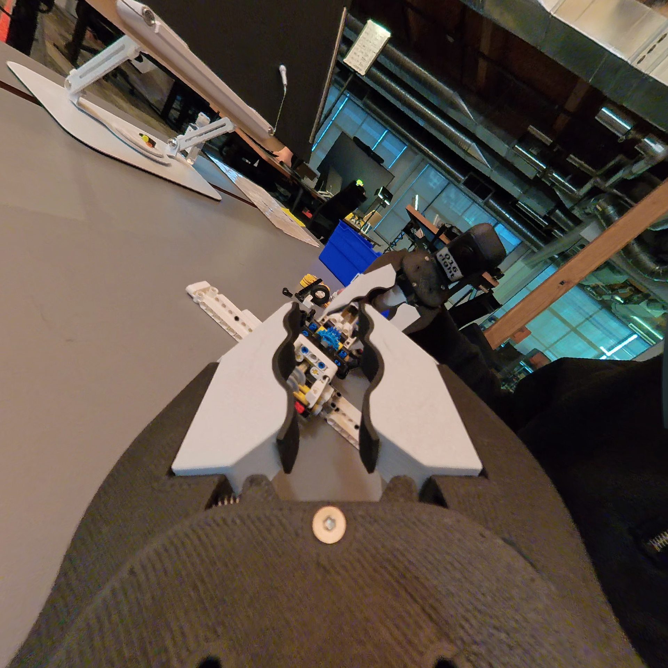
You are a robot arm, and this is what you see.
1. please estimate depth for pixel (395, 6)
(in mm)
3773 millimetres or so.
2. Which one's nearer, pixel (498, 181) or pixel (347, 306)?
Pixel (347, 306).
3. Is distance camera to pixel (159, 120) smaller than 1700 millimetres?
no
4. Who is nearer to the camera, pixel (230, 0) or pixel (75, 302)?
That's pixel (75, 302).
